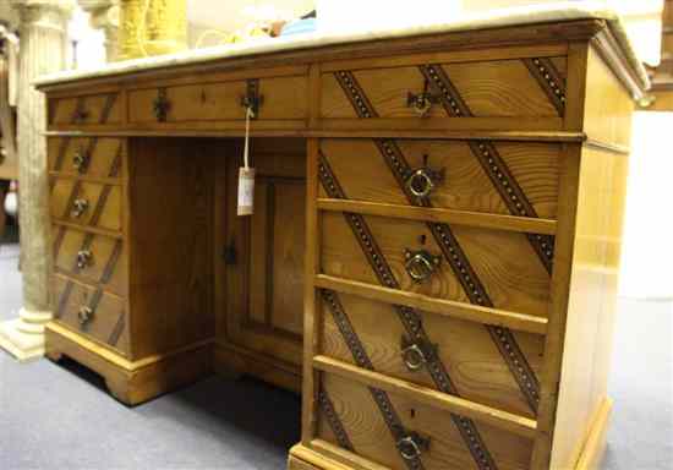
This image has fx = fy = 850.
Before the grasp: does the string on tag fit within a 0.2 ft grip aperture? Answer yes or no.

yes

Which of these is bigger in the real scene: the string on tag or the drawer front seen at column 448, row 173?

the drawer front

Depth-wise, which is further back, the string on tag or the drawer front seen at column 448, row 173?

the string on tag

